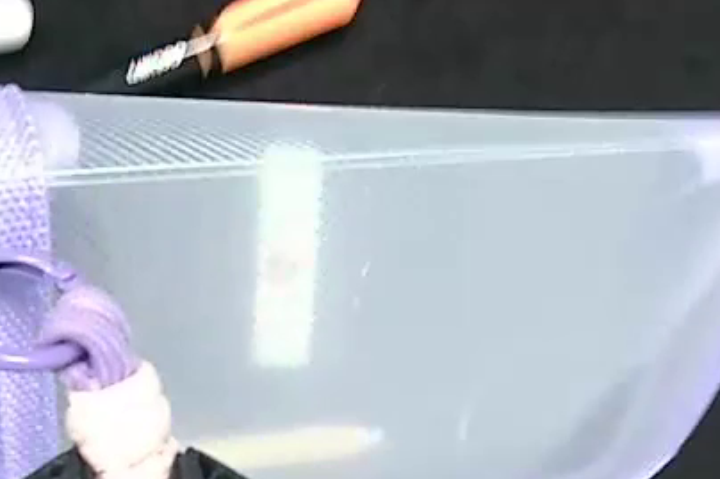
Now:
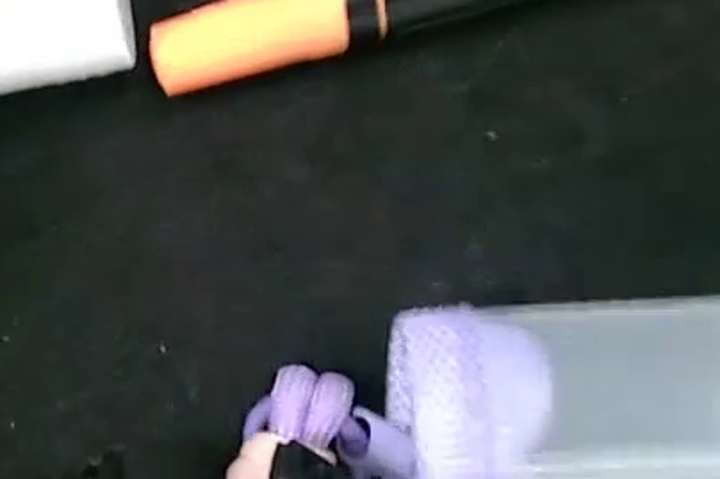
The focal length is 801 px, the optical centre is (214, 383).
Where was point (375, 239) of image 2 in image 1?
hidden
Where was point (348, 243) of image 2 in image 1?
hidden
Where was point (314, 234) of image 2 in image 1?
out of view
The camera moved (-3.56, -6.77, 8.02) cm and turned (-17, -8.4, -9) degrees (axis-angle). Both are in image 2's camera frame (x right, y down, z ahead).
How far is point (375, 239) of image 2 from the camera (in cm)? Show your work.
In image 1: hidden, so can't triangulate
Estimated depth ≈ 12.5 cm
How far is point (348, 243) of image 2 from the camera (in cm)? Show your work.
In image 1: hidden, so can't triangulate
Estimated depth ≈ 12.6 cm
